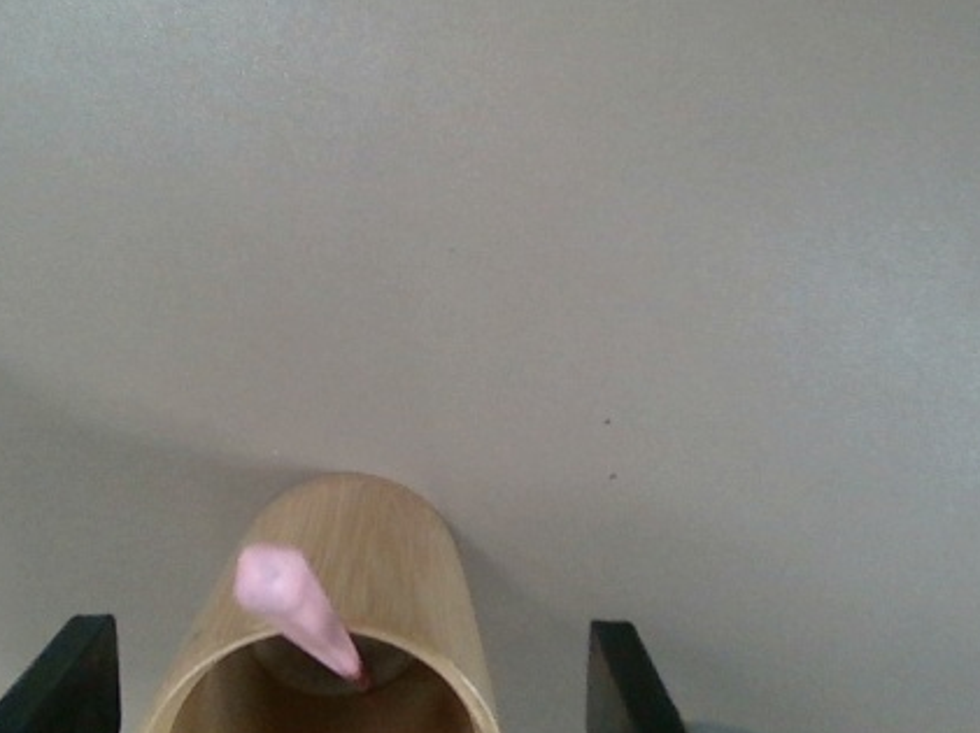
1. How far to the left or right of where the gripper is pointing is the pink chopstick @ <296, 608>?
Relative to the jaws, the side-to-side position of the pink chopstick @ <296, 608> is 4 millimetres to the left.
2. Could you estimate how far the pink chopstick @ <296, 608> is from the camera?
The camera sees the pink chopstick @ <296, 608> at a depth of 105 millimetres.
